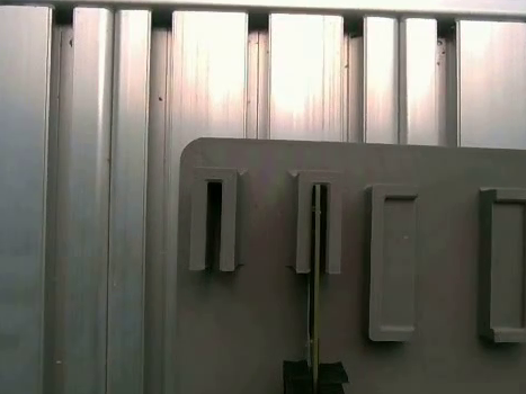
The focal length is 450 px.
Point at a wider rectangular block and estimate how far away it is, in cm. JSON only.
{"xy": [391, 265], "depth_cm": 16.7}
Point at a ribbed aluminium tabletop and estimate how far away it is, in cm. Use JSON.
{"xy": [36, 215], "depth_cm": 17.8}
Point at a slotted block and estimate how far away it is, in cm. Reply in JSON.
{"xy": [301, 229], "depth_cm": 15.4}
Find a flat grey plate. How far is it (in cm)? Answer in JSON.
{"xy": [250, 383], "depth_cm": 17.2}
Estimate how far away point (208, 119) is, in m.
0.182
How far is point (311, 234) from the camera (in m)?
0.153
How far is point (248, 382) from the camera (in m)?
0.173
